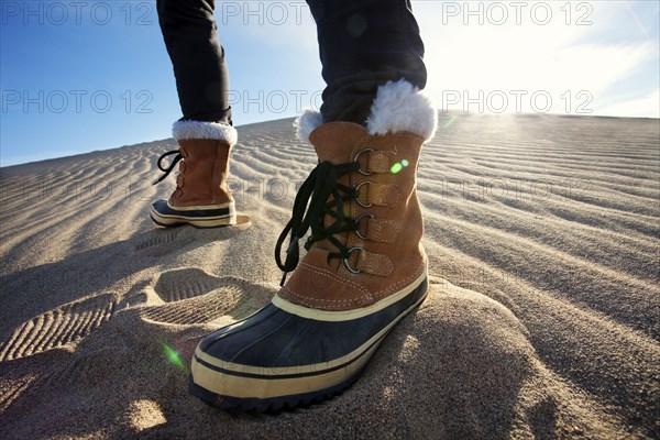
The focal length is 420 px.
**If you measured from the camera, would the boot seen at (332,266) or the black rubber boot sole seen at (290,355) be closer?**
black rubber boot sole

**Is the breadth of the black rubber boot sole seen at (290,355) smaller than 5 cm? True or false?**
False

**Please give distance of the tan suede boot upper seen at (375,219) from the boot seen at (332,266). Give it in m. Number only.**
0.068

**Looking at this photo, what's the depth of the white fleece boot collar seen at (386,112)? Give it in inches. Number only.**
16.8

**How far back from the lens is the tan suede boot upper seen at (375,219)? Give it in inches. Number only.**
17.7

